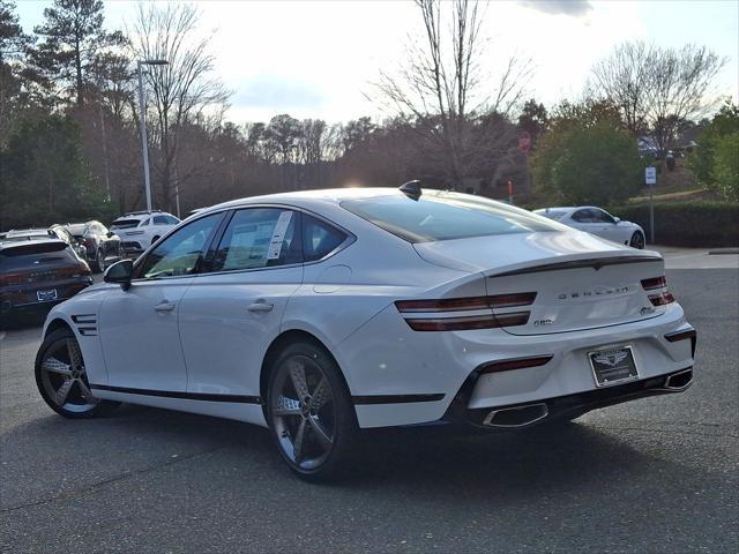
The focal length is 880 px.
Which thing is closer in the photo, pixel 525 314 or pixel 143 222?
pixel 525 314

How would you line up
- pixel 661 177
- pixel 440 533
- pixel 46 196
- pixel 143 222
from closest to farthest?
pixel 440 533 → pixel 143 222 → pixel 46 196 → pixel 661 177

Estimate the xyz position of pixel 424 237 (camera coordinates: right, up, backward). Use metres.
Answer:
(0.29, 0.21, -4.62)

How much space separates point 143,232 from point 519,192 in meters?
47.0

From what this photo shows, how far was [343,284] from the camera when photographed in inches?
178

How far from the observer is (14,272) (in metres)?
13.8

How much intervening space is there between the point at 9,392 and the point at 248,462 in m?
3.82

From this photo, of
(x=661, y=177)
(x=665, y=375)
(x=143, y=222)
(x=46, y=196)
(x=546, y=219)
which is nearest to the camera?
(x=665, y=375)

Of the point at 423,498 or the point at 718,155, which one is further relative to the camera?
the point at 718,155

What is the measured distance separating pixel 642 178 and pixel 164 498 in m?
35.7

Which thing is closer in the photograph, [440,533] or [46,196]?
[440,533]

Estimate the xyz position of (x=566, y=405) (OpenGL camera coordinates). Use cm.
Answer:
(92, -60, -411)

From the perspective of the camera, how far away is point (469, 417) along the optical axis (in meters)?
3.98

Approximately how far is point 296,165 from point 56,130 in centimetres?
3391

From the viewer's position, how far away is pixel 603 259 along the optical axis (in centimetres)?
440

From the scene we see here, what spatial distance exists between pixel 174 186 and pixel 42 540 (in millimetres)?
41671

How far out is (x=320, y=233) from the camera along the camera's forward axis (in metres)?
4.89

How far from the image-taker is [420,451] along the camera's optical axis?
5.17 m

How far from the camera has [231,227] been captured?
18.1 feet

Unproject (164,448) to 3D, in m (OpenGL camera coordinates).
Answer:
(-1.31, -1.10, -5.64)

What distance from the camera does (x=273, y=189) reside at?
65.1 metres

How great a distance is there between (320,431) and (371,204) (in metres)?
1.34

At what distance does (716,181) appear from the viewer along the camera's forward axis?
1439 inches
